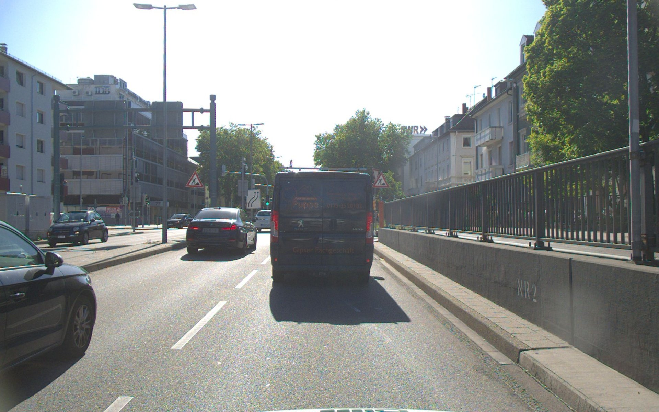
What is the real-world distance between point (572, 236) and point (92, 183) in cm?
8061

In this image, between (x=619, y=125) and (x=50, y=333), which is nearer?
(x=50, y=333)

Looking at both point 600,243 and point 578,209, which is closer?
point 600,243

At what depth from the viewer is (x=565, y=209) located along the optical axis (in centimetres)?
651

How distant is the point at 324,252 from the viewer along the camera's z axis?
1045 centimetres

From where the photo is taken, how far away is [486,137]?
172ft

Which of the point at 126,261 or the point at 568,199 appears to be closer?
the point at 568,199

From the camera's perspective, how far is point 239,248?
16842 mm

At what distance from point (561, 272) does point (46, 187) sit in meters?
58.2

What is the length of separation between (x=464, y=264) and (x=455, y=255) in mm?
595

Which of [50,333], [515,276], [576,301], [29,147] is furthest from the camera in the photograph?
[29,147]

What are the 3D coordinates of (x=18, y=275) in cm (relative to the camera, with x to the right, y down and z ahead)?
(-251, 55, 439)

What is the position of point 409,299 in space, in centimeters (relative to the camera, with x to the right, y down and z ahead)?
(126, 155, 936)

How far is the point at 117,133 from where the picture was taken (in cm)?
3095

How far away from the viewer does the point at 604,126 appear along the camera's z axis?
21.8 m

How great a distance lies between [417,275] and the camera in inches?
454

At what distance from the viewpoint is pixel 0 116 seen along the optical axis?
47.3 meters

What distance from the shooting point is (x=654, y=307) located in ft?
13.8

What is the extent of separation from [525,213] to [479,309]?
1.49m

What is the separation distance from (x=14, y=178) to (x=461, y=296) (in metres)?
51.0

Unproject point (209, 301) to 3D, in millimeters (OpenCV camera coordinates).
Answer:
(-2009, 1507, 8874)

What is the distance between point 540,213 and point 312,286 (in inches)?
194

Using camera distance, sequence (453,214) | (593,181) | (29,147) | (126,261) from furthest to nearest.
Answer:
(29,147)
(126,261)
(453,214)
(593,181)
